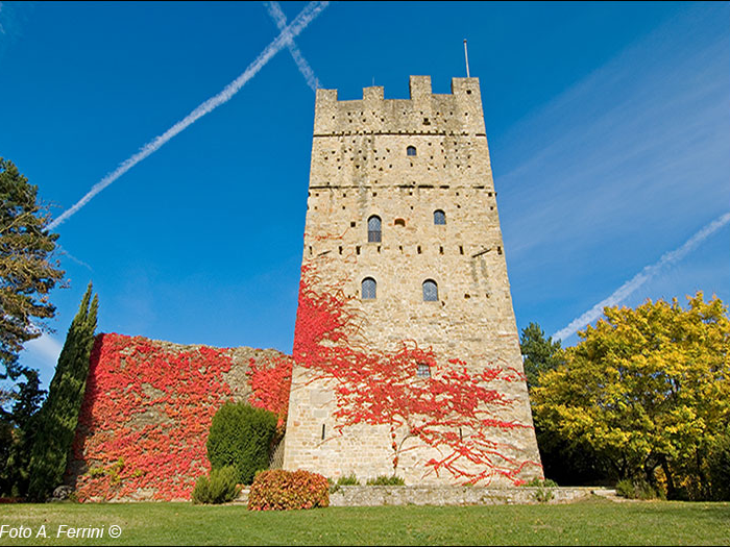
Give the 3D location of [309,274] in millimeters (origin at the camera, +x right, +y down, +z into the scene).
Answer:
(-2271, 31, 17250)

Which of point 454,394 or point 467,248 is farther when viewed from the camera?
point 467,248

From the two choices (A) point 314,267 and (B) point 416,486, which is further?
(A) point 314,267

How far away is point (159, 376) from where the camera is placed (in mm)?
16120

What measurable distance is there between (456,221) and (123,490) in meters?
16.0

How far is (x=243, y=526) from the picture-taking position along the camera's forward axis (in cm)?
799

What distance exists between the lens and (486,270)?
56.2 ft

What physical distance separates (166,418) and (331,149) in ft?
43.6

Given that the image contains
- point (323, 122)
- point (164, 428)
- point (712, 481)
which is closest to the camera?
point (712, 481)

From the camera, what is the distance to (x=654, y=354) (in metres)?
14.0

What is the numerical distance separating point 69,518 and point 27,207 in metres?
12.2

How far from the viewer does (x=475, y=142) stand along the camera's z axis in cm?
2003

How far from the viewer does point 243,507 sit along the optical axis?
1102cm

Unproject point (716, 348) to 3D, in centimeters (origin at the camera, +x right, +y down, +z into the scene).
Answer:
(1181, 251, 1426)

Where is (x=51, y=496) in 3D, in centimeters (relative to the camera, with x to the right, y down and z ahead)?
(-946, 673, 1270)

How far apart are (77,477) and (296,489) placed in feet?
27.5

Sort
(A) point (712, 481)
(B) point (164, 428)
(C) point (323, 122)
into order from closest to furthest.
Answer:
1. (A) point (712, 481)
2. (B) point (164, 428)
3. (C) point (323, 122)

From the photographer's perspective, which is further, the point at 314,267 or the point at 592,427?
the point at 314,267

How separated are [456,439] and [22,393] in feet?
49.7

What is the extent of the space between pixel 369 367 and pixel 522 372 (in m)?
5.55

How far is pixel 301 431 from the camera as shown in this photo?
14.4 metres

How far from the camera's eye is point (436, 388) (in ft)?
49.4

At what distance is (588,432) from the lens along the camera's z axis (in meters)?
14.2
